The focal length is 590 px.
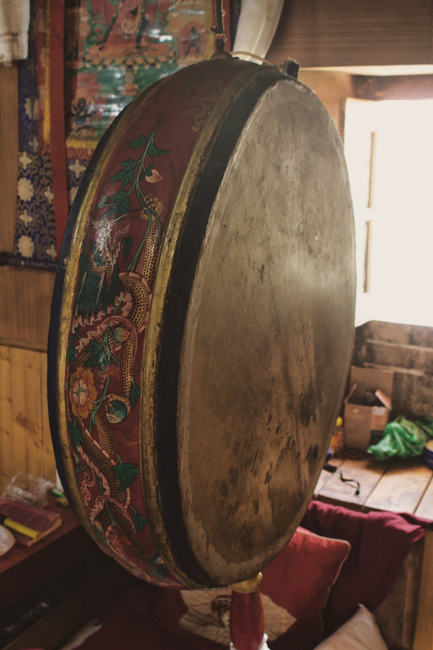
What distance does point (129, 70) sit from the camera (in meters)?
2.31

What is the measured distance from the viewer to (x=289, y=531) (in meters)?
1.15

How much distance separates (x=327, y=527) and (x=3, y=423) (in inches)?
68.1

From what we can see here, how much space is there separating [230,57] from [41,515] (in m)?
1.97

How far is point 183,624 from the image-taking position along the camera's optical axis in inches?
89.4

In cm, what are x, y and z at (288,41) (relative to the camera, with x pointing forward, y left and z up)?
(202, -24, 96)

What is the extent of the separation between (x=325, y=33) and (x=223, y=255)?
1520 mm

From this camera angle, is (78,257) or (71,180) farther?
(71,180)

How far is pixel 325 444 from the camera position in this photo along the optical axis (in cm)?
132

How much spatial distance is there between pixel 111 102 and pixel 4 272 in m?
0.97

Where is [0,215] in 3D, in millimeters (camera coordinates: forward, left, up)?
(2775, 1010, 514)

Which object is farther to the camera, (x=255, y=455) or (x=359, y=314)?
(x=359, y=314)

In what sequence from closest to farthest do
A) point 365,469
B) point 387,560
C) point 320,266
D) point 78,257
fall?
point 78,257
point 320,266
point 387,560
point 365,469

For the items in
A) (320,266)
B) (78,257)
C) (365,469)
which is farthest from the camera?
(365,469)

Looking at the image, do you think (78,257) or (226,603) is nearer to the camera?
(78,257)

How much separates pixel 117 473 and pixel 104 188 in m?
0.37

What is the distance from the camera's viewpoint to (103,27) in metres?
2.34

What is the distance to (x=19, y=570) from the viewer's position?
84.1 inches

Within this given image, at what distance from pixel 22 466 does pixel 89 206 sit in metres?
2.53

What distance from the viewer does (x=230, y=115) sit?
775 millimetres

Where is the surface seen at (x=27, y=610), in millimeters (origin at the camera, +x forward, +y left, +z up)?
(2324, 739, -1118)

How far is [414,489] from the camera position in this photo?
7.53ft

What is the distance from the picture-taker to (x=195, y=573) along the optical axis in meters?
0.81
